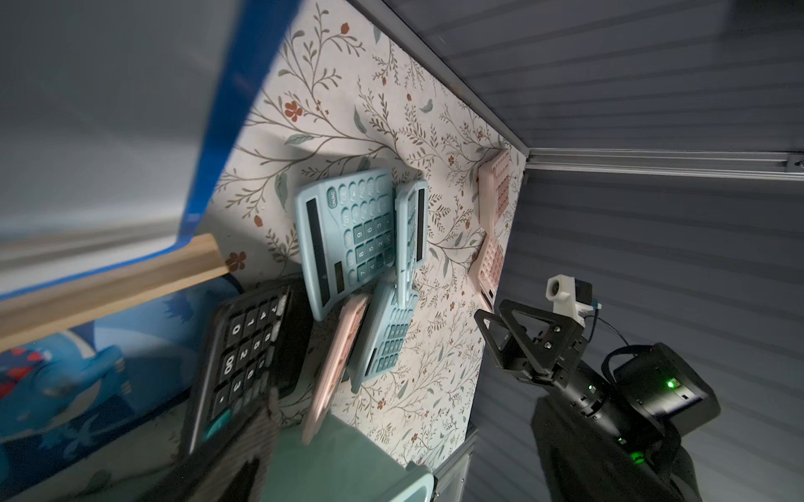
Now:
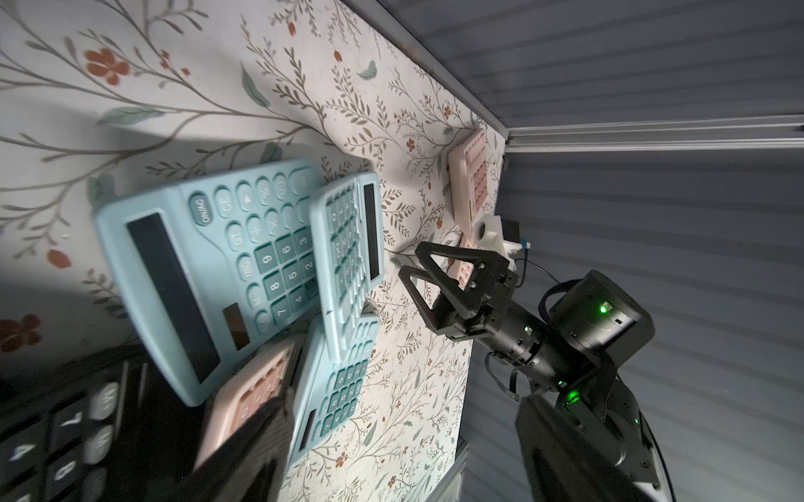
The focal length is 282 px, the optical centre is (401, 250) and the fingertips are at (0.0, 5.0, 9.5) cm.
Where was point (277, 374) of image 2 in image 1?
[359, 316]
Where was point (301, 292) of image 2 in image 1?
[374, 261]
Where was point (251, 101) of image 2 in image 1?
[357, 129]
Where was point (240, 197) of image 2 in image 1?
[350, 192]
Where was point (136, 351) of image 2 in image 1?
[293, 280]
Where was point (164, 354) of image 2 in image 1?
[312, 284]
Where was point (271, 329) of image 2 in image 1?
[356, 284]
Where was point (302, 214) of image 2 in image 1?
[379, 207]
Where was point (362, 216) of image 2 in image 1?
[416, 213]
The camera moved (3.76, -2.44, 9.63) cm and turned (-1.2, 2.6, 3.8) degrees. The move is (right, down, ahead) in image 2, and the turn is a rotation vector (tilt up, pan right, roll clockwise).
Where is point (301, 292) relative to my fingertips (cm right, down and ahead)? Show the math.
In image 1: (374, 261)
Lens distortion: small
Without the rotation = (374, 261) rotated by (1.2, -2.6, -3.8) degrees = (362, 257)
Disparity in x = 362 − 301 = 61 px
Pixels from centre = 362 − 401 = -39 px
Depth = (focal length × move right − pixels from centre × move ahead) / disparity = (282 × 3.76 − (-39) × 9.63) / 61 = (1060.32 − (-375.57)) / 61 = 1435.89 / 61 = 23.5 cm
Right of the camera ≈ -8.3 cm
Down from the camera ≈ 3.3 cm
From the fingertips = (right, down, depth) − fingertips = (-8.3, 3.3, 23.5) − (0.0, 5.0, 9.5) = (-8.3, -1.7, 14.0) cm
Between the fingers? no
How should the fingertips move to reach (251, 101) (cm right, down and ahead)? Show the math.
In image 1: (357, 129)
Lens distortion: small
Without the rotation = (357, 129) rotated by (1.2, -2.6, -3.8) degrees = (335, 125)
Disparity in x = 335 − 251 = 84 px
Pixels from centre = 335 − 401 = -66 px
Depth = (focal length × move right − pixels from centre × move ahead) / disparity = (282 × 3.76 − (-66) × 9.63) / 84 = (1060.32 − (-635.58)) / 84 = 1695.9 / 84 = 20.2 cm
Right of the camera ≈ -10.7 cm
Down from the camera ≈ -10.0 cm
From the fingertips = (right, down, depth) − fingertips = (-10.7, -10.0, 20.2) − (0.0, 5.0, 9.5) = (-10.7, -15.0, 10.7) cm
Between the fingers? no
